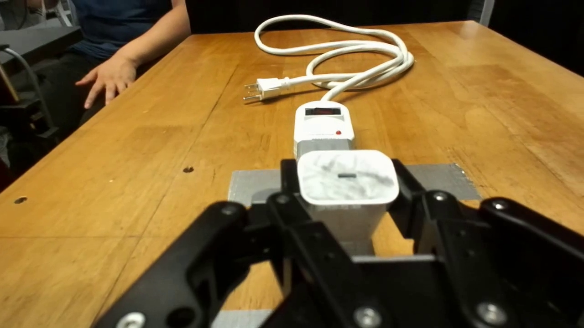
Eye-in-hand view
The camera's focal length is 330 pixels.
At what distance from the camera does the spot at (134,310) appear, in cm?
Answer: Its depth is about 7.4 cm.
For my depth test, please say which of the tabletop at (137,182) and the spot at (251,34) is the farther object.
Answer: That would be the spot at (251,34).
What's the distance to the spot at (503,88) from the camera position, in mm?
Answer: 422 mm from the camera.
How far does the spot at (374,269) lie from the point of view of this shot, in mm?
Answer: Roughly 95 mm from the viewpoint.
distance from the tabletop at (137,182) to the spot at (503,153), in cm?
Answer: Close to 32.5 cm.
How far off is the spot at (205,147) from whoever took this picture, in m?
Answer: It's 0.339 m away.
